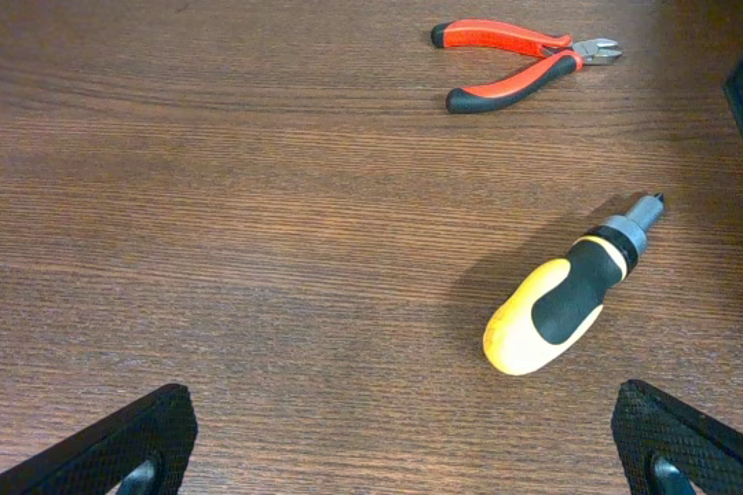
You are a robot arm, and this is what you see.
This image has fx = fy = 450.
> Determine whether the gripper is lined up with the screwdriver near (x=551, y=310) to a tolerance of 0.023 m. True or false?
False.
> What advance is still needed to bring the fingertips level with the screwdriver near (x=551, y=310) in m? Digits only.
0.066
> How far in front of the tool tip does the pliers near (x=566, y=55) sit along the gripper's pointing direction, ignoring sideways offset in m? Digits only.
0.204
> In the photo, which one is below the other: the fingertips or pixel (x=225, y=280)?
The fingertips.
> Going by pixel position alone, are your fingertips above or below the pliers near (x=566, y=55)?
Below.
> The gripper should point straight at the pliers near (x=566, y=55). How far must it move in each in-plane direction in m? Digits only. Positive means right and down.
(0.090, -0.060)
